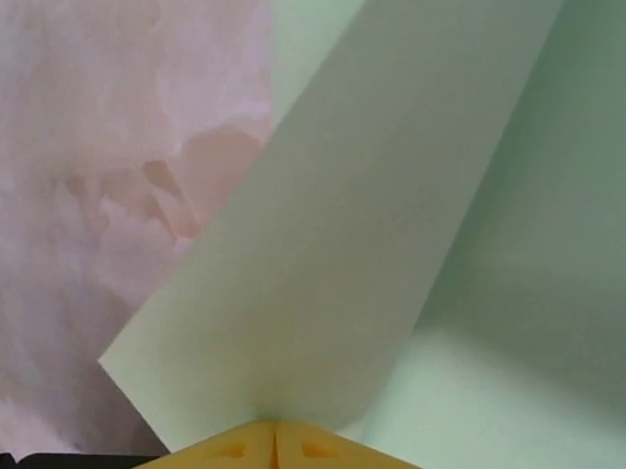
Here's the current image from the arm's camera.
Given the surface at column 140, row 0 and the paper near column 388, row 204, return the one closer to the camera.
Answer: The paper near column 388, row 204 is closest.
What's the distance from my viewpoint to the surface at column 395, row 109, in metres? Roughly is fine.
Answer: Close to 0.10 metres.
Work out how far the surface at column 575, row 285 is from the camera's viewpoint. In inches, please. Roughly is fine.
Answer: Around 4 inches.
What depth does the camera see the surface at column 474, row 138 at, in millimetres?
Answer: Roughly 97 millimetres from the viewpoint.
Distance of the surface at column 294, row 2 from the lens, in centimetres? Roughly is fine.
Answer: 11 centimetres.
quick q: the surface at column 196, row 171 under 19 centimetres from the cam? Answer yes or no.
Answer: Yes.
